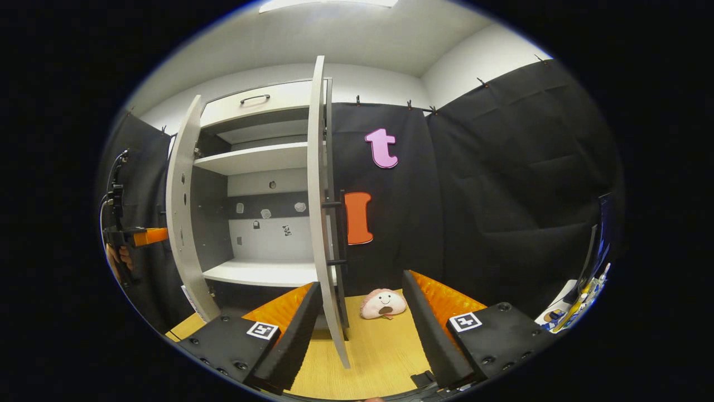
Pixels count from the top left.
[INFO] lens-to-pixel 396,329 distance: 522mm
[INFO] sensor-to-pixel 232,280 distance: 406mm
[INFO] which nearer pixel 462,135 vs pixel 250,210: Pixel 250,210
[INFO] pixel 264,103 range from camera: 446mm
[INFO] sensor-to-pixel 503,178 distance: 623mm
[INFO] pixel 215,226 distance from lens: 541mm
